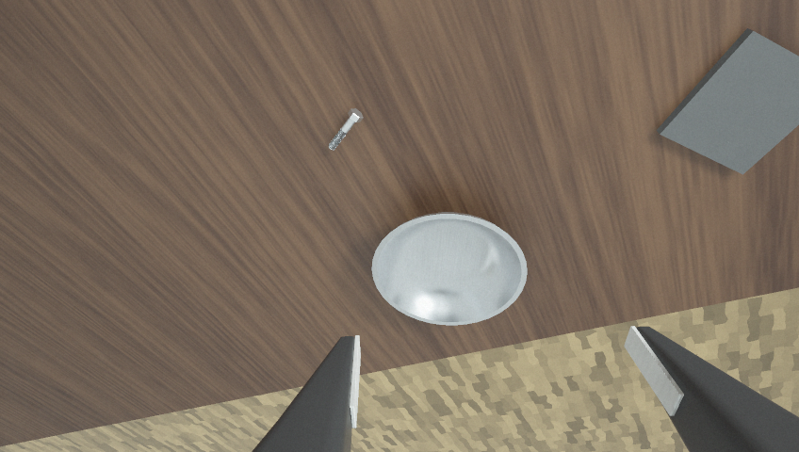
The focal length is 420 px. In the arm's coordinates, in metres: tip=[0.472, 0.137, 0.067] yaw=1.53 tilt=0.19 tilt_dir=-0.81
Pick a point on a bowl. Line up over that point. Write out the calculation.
Bowl: pixel (449, 268)
Where the gripper would land: (477, 157)
Error right in the image ≈ -0.009 m
Error up in the image ≈ -0.074 m
Image right, in the arm's axes = (cos(yaw), sin(yaw)) = (cos(1.53), sin(1.53)) = (0.041, 0.999)
Image up, in the arm's axes = (-sin(yaw), cos(yaw)) = (-0.999, 0.041)
Move = error right × image right + error up × image up = -0.009 × (0.041, 0.999) + (-0.074) × (-0.999, 0.041) = (0.074, -0.012) m
Target = tip + move = (0.472, 0.137) + (0.074, -0.012) = (0.546, 0.125) m
Distance to move = √(0.074² + (-0.012)²) = 0.075 m
Already lined up (within 0.02 m)? 0.075 ≥ 0.02, so no
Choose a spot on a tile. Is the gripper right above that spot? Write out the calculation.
Tile: pixel (740, 104)
Where the gripper would land: (477, 157)
Error right in the image ≈ 0.108 m
Error up in the image ≈ 0.033 m
Image right, in the arm's axes = (cos(yaw), sin(yaw)) = (cos(1.53), sin(1.53)) = (0.041, 0.999)
Image up, in the arm's axes = (-sin(yaw), cos(yaw)) = (-0.999, 0.041)
Move = error right × image right + error up × image up = 0.108 × (0.041, 0.999) + 0.033 × (-0.999, 0.041) = (-0.029, 0.109) m
Target = tip + move = (0.472, 0.137) + (-0.029, 0.109) = (0.443, 0.246) m
Distance to move = √((-0.029)² + 0.109²) = 0.113 m
Lined up (within 0.02 m)? 0.113 ≥ 0.02, so no
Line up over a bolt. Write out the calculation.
Bolt: pixel (346, 127)
Where the gripper would land: (477, 157)
Error right in the image ≈ -0.065 m
Error up in the image ≈ 0.016 m
Image right, in the arm's axes = (cos(yaw), sin(yaw)) = (cos(1.53), sin(1.53)) = (0.041, 0.999)
Image up, in the arm's axes = (-sin(yaw), cos(yaw)) = (-0.999, 0.041)
Move = error right × image right + error up × image up = -0.065 × (0.041, 0.999) + 0.016 × (-0.999, 0.041) = (-0.019, -0.064) m
Target = tip + move = (0.472, 0.137) + (-0.019, -0.064) = (0.453, 0.073) m
Distance to move = √((-0.019)² + (-0.064)²) = 0.067 m
Already lined up (within 0.02 m)? 0.067 ≥ 0.02, so no
